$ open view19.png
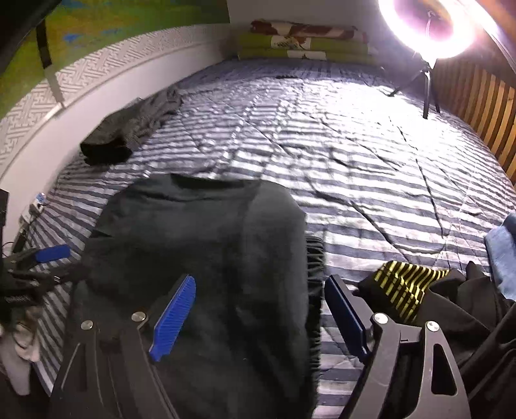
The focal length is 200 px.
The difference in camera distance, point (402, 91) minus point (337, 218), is 268 millimetres.
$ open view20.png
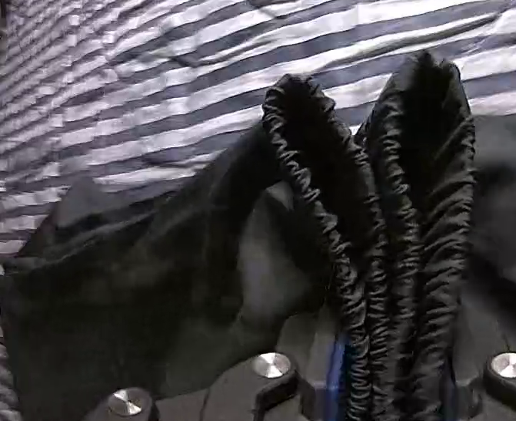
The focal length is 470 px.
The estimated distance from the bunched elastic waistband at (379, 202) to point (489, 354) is 41 millimetres.
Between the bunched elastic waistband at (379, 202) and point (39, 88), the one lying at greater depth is point (39, 88).
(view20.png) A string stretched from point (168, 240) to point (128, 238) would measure 37 millimetres.
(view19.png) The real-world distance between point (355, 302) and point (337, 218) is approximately 125 millimetres.
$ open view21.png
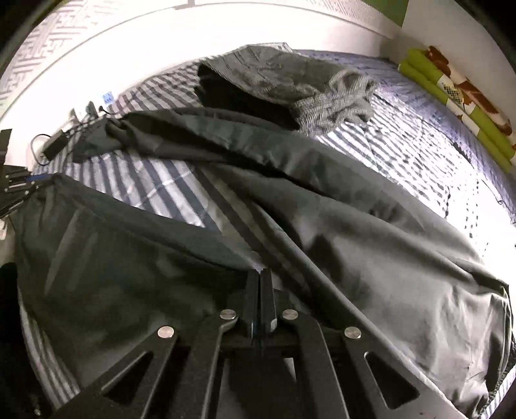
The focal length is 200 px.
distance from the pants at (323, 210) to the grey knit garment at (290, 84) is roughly 179 millimetres
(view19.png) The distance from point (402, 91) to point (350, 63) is 536 millimetres.
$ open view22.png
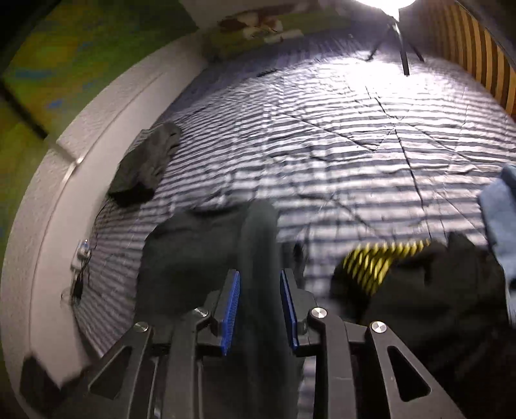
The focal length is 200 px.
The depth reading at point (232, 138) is 404 millimetres.
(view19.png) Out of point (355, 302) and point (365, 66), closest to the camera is point (355, 302).
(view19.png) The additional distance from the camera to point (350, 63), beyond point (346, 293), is 691 millimetres.
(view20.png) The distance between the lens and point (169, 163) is 303 millimetres.
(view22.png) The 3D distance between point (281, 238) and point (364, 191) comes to 123 millimetres.
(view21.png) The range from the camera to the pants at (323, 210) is 154 millimetres.
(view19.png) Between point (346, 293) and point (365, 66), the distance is 1254 millimetres.
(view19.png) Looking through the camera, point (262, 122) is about 329 millimetres away.
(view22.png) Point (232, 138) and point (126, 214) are 384 millimetres apart.
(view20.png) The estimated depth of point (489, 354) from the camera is 83 millimetres.
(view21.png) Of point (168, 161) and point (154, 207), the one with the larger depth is point (168, 161).
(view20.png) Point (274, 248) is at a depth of 168 millimetres.
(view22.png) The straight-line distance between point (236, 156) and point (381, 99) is 321 millimetres.
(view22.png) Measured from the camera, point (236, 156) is 370 millimetres away.
